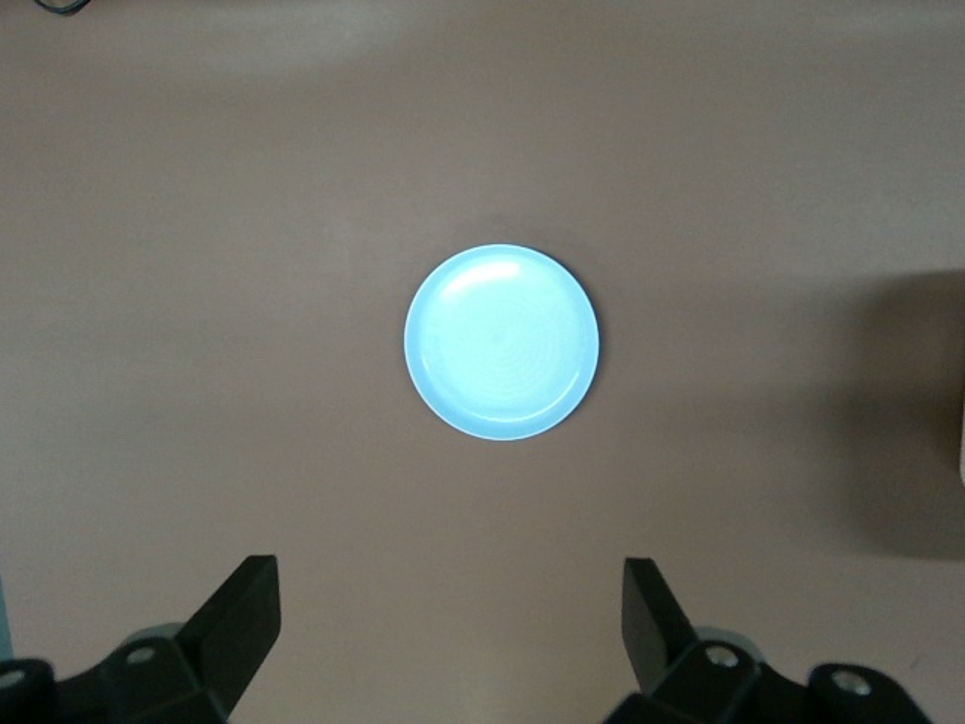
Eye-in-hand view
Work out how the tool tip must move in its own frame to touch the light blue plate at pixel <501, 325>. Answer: Travel 0.023 m to the right, 0.069 m up and 0.403 m forward.
